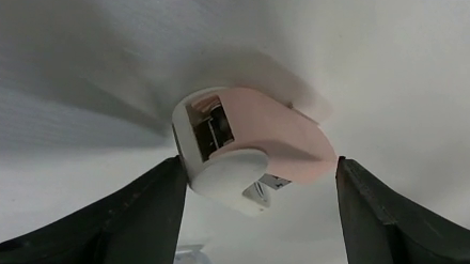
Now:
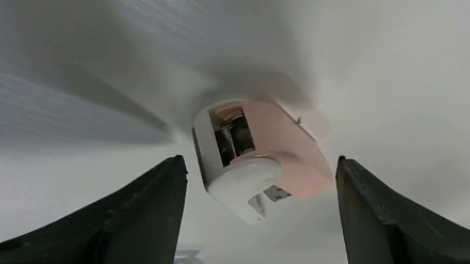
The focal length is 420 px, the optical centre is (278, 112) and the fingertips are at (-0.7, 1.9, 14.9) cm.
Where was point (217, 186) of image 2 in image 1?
[201, 182]
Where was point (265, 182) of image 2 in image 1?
[254, 172]
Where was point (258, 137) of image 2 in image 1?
[237, 127]
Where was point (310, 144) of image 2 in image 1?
[306, 128]
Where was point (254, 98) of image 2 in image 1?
[237, 85]
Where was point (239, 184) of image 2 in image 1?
[225, 177]
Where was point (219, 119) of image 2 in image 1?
[197, 111]
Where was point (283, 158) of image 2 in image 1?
[271, 147]
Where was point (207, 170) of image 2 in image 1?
[188, 166]
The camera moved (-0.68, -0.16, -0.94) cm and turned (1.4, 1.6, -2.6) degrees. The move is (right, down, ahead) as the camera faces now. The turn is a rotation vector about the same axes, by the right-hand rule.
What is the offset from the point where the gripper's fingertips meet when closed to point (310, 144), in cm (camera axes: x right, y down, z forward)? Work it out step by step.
Same point in image 1: (306, 128)
Lens distortion: small
Without the rotation = (306, 128) rotated by (-1.4, -1.6, 2.6) degrees = (293, 139)
Parallax in x = 293 - 310 = -17 px
Pixels from centre = 293 - 278 = 15 px
Depth = (focal length * move right - pixels from centre * move ahead) / parallax = (420 * (-0.68) - 15 * (-0.94)) / (-17) = (-285.6 - (-14.1)) / (-17) = -271.5 / (-17) = 16.0 cm
Right of the camera = (x - centre x) * depth / focal length = (310 - 278) * 16.0 / 420 = 1.2 cm
Down from the camera = (y - centre y) * depth / focal length = (144 - 112) * 16.0 / 420 = 1.2 cm
From the fingertips = (right, down, depth) - fingertips = (1.2, 1.2, 16.0) - (-0.7, 1.9, 14.9) = (1.9, -0.7, 1.1) cm
Would closing now pinch that exact spot? maybe
